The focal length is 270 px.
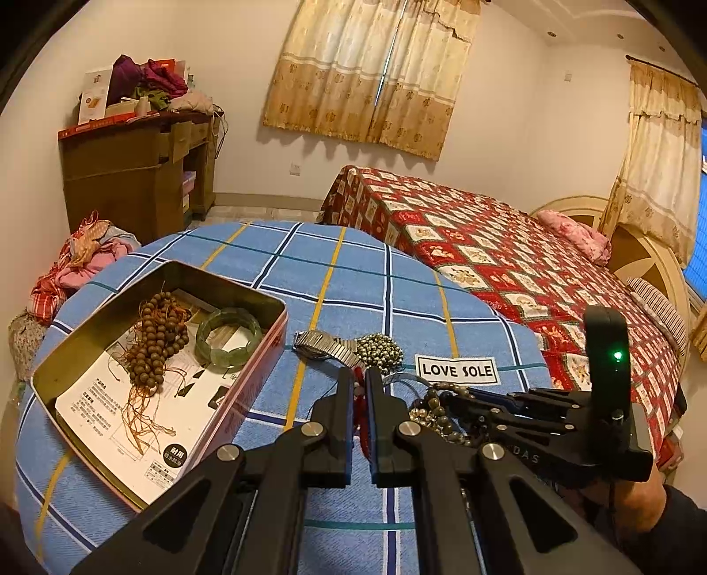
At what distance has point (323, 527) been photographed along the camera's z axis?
0.415 feet

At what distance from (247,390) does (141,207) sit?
1.146 meters

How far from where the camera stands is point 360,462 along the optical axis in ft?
0.568

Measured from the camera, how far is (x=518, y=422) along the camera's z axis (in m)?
0.152

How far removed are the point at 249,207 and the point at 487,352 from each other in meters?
2.190

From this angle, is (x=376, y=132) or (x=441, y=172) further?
(x=441, y=172)

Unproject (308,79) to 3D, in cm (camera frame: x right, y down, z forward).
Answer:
(-35.1, -163.6, 144.7)

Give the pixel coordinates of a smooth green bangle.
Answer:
(229, 339)

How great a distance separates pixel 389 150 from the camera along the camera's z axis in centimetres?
201.0

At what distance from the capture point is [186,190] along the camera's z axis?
125.8cm

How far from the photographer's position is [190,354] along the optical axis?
0.672ft

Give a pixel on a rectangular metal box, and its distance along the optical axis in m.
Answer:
(265, 350), 0.191 m

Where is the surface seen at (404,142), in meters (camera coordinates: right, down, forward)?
(0.388, -1.325, 1.916)

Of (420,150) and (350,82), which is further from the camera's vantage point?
(420,150)

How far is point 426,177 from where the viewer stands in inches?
87.44

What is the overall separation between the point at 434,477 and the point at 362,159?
7.665 ft

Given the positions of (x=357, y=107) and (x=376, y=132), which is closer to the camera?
(x=357, y=107)

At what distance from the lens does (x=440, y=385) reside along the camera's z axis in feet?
0.729

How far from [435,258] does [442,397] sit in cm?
38.0
